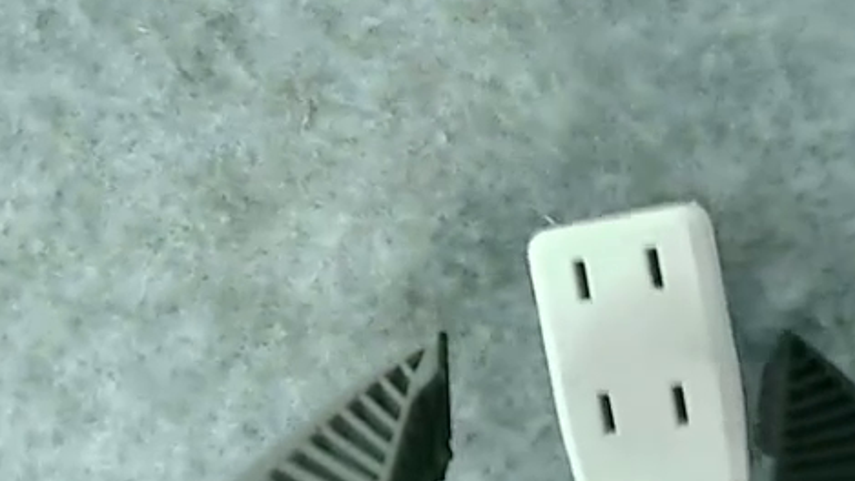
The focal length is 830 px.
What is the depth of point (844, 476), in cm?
9.0
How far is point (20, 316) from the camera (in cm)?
16.7
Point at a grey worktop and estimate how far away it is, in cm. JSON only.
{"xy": [195, 53], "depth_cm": 16.2}
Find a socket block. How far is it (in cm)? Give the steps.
Position in the image: (629, 327)
Opposite edges: (554, 402), (738, 367)
Span in pixels = sqrt((738 - 554)^2 + (402 - 367)^2) = 187 px
Actual span ≈ 3.0 cm
Depth = focal length * actual span / span in pixels = 830 * 3.0 / 187 = 13.3 cm
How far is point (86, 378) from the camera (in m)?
0.162
